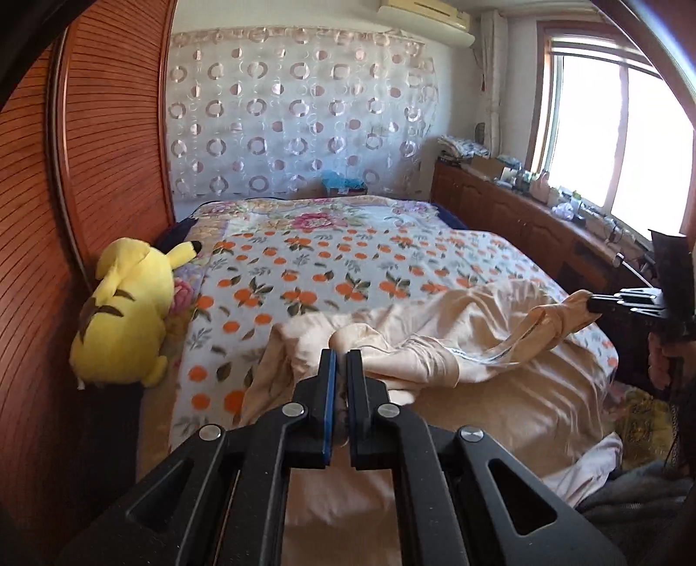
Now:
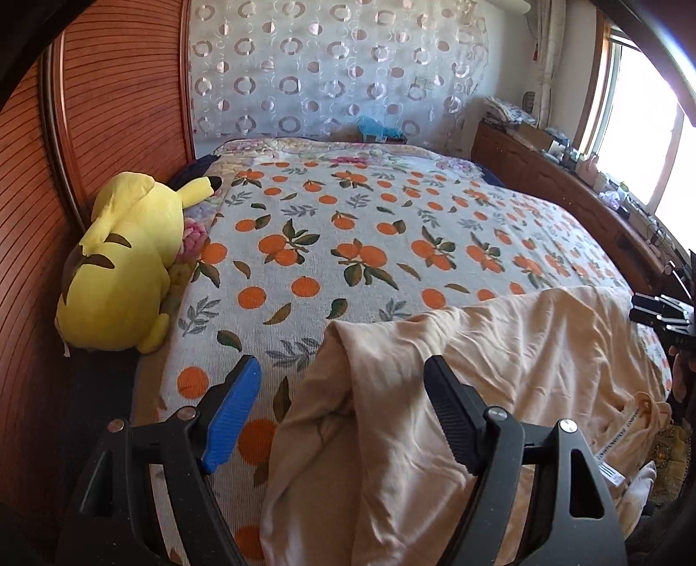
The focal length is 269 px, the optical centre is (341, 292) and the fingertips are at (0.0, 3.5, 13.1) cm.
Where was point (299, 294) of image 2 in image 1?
[259, 323]
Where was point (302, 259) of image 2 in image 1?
[262, 303]
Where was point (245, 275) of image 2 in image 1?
[226, 314]
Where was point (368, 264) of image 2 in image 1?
[303, 302]
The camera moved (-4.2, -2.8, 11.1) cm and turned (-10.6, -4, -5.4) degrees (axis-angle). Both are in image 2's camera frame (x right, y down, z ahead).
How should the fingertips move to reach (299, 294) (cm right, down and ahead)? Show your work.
Match in image 1: (259, 323)
Lens distortion: too large to triangulate
Depth by eye ~ 18.1 cm
Right of the camera = (x - centre x) * depth / focal length = (299 - 341) * 18.1 / 269 = -2.8 cm
Down from the camera = (y - centre y) * depth / focal length = (294 - 292) * 18.1 / 269 = 0.1 cm
From the fingertips = (right, down, depth) - fingertips = (-2.8, 0.1, 18.1) - (0.0, 3.5, 13.1) = (-2.8, -3.4, 5.0) cm
Would the fingertips close on that exact spot? no
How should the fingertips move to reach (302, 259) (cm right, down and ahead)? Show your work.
Match in image 1: (262, 303)
Lens distortion: too large to triangulate
Depth by eye ~ 20.4 cm
Right of the camera = (x - centre x) * depth / focal length = (302 - 341) * 20.4 / 269 = -3.0 cm
Down from the camera = (y - centre y) * depth / focal length = (259 - 292) * 20.4 / 269 = -2.5 cm
From the fingertips = (right, down, depth) - fingertips = (-3.0, -2.5, 20.4) - (0.0, 3.5, 13.1) = (-3.0, -6.0, 7.3) cm
Would the fingertips close on that exact spot? no
